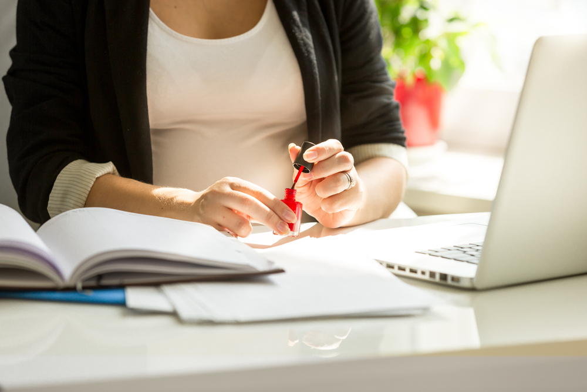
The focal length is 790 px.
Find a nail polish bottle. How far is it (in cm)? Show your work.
Pixel: (294, 209)
Endpoints: (291, 188), (294, 236)
Size in the image = sqrt((294 - 291)**2 + (236 - 188)**2) = 48 px
True size ~ 4.8 cm
Distance = focal length * true size / size in the image = 790 * 4.8 / 48 = 79.0 cm
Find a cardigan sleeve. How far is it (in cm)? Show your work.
Pixel: (76, 185)
Endpoints: (47, 210), (111, 162)
Size in the image = sqrt((111 - 47)**2 + (210 - 162)**2) = 80 px
True size ~ 9.4 cm
Distance = focal length * true size / size in the image = 790 * 9.4 / 80 = 92.8 cm
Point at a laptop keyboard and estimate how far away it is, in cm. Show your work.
Pixel: (458, 252)
Endpoints: (417, 253), (480, 252)
Size in the image = sqrt((480 - 417)**2 + (253 - 252)**2) = 63 px
True size ~ 6.0 cm
Distance = focal length * true size / size in the image = 790 * 6.0 / 63 = 75.2 cm
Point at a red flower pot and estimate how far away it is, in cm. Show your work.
Pixel: (419, 110)
Endpoints: (416, 75), (423, 145)
Size in the image = sqrt((423 - 416)**2 + (145 - 75)**2) = 70 px
True size ~ 13.7 cm
Distance = focal length * true size / size in the image = 790 * 13.7 / 70 = 154.6 cm
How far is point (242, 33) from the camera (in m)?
1.09
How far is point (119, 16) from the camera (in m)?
1.02
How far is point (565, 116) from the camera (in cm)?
63.4
